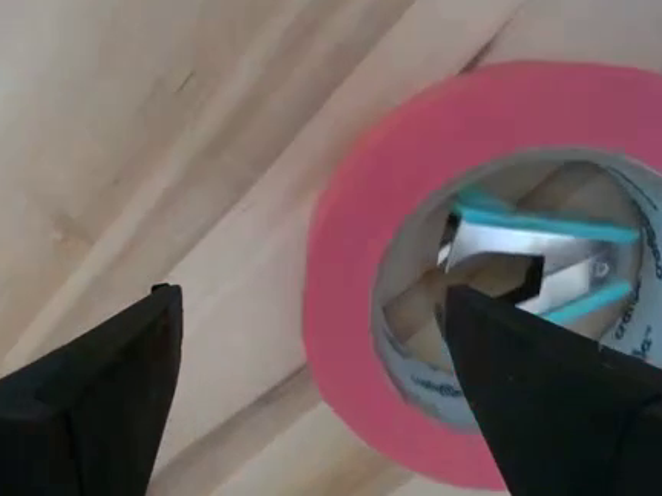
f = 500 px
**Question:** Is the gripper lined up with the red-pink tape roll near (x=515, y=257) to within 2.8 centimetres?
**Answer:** no

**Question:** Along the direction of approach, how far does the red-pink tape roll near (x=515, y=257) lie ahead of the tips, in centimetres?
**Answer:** approximately 2.7 centimetres

